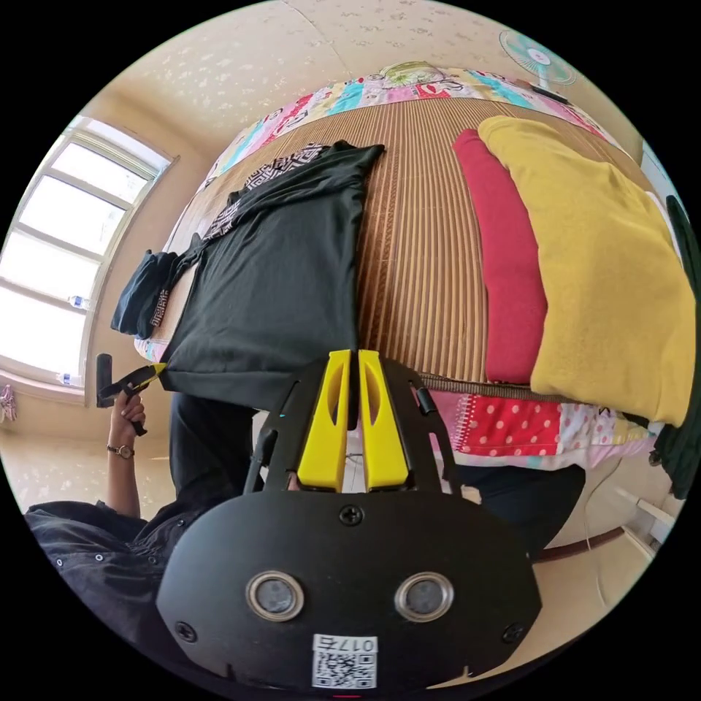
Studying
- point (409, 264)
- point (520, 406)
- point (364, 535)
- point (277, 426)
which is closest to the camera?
point (364, 535)

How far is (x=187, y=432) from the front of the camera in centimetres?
35.6

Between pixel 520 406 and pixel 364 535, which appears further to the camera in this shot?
pixel 520 406

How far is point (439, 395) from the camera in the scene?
0.189 m

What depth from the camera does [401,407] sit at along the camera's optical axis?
8.3 cm

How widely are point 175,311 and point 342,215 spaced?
0.543 meters

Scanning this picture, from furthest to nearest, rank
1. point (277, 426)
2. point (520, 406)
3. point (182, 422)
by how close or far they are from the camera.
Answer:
point (182, 422) → point (520, 406) → point (277, 426)

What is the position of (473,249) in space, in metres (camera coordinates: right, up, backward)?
(0.145, 0.124, -0.190)

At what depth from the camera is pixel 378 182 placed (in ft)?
0.878

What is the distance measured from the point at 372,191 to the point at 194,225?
2.505 ft

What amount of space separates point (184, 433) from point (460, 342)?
1.780 ft

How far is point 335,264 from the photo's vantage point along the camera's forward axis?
0.808 ft

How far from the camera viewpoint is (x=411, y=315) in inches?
8.38

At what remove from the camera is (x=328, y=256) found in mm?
255

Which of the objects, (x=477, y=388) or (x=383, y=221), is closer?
(x=477, y=388)

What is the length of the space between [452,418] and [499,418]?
0.161 ft

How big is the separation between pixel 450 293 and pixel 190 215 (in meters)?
1.147

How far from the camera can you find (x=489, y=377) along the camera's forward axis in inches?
6.15

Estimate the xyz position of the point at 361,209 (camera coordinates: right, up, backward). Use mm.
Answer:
(20, 214, -251)

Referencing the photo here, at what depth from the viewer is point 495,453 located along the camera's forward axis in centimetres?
16.5

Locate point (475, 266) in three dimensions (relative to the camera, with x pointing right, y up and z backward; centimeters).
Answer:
(14.2, 10.0, -18.8)

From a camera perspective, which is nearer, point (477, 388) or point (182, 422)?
point (477, 388)

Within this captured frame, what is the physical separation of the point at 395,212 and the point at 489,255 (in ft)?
0.505
